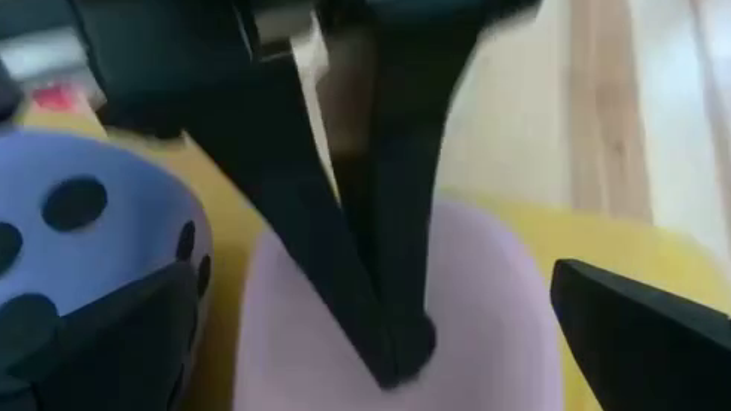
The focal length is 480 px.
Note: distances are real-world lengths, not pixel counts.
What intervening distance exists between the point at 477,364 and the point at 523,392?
1.2 centimetres

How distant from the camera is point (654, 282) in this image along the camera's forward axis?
15.7 centimetres

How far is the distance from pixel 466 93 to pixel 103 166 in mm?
185

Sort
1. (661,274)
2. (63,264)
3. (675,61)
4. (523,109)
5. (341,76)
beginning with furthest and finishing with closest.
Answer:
(675,61), (523,109), (661,274), (63,264), (341,76)

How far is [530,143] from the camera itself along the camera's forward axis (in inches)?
9.63

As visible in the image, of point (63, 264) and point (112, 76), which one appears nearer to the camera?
point (112, 76)

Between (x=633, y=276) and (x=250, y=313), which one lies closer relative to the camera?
(x=250, y=313)

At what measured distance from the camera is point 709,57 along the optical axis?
28.3 cm

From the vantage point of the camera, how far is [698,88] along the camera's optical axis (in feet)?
0.890

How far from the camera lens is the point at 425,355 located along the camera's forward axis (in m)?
0.104

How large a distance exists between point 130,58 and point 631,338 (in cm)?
9.2

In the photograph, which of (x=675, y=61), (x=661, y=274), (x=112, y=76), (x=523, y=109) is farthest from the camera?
(x=675, y=61)

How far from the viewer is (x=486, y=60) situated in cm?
26.7

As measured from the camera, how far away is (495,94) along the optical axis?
10.11 inches

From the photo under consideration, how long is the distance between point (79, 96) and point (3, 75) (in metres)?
0.182

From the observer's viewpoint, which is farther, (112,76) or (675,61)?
(675,61)

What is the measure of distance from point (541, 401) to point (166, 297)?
86 millimetres

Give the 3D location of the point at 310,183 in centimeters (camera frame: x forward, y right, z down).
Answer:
(8.4, -1.0, -0.4)

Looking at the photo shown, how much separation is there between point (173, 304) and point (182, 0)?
0.056 m

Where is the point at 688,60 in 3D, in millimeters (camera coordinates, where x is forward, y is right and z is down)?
(280, 183, -82)

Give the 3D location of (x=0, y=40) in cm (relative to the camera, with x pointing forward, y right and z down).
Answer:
(7.3, -5.9, -2.7)

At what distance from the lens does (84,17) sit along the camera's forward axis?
65 mm

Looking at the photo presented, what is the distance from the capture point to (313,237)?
3.44 inches
